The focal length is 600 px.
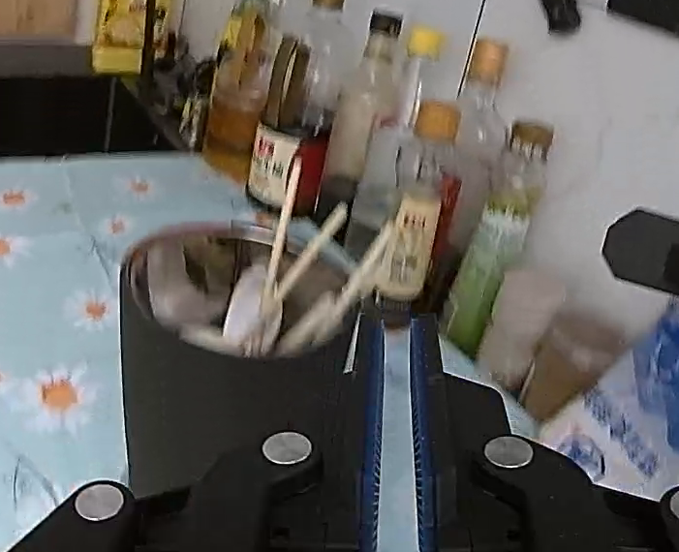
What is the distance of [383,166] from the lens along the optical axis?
56.1cm

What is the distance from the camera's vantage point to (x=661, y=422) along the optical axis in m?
0.36

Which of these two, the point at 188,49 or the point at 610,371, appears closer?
the point at 610,371

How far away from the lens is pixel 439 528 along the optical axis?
0.244 feet

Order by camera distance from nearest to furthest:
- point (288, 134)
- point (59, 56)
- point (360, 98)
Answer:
point (360, 98)
point (288, 134)
point (59, 56)

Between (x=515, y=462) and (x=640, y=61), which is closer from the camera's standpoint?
(x=515, y=462)

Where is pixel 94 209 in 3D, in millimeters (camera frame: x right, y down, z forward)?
(-264, -64, 603)

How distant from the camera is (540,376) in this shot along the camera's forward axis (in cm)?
44.2

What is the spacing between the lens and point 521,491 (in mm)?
75

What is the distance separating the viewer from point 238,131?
719 millimetres

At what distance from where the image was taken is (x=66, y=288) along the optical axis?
1.582 ft

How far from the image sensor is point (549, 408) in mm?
434

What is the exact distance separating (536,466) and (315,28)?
60.0 cm

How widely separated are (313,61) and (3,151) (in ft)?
2.29

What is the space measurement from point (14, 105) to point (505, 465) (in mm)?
1110

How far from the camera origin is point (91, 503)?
72 mm

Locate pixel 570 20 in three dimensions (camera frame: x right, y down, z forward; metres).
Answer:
(0.184, -0.201, 0.420)

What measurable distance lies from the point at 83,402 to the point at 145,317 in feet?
0.67

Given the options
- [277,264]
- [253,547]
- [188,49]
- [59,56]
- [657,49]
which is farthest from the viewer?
[188,49]

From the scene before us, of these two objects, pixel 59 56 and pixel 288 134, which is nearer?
pixel 288 134

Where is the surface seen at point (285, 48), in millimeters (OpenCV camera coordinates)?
(-60, -234, 590)

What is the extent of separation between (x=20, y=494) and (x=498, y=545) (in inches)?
12.96
